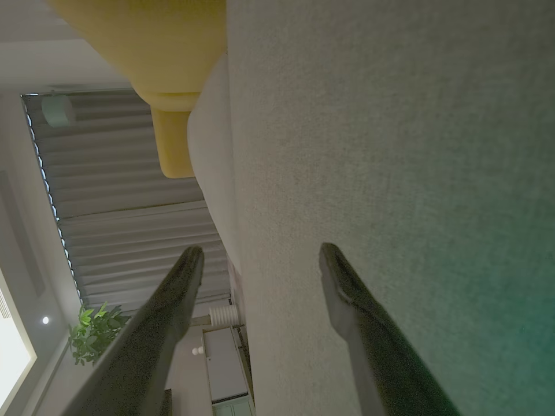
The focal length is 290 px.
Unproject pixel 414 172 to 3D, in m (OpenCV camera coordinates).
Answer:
(0.046, -0.012, 0.101)

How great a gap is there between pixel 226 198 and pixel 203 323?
3176mm

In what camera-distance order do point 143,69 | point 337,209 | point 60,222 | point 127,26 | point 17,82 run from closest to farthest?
1. point 337,209
2. point 127,26
3. point 143,69
4. point 17,82
5. point 60,222

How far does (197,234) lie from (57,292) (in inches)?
77.90

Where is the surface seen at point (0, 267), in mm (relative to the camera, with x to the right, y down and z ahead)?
(-2776, 584, 2570)

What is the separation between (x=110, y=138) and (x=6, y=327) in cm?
227.7

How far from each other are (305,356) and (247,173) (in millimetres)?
180

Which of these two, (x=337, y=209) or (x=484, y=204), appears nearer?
(x=484, y=204)

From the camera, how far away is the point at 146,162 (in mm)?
3433

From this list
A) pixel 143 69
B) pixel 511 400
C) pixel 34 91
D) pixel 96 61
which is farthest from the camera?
pixel 34 91

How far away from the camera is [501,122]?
0.08 meters

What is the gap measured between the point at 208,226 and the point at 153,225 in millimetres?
715

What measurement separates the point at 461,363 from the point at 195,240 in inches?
149.63

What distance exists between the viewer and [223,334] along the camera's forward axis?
9.882 feet

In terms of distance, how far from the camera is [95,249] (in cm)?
348.3

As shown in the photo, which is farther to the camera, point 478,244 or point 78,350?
point 78,350

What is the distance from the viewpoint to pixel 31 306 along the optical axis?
115.16 inches

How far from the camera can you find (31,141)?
3.01m

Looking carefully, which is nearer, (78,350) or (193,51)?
(193,51)

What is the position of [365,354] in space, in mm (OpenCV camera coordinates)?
(21, 35, 67)

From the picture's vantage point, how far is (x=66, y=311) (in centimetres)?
352.5

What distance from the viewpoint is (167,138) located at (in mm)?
2650

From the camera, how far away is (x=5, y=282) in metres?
2.57
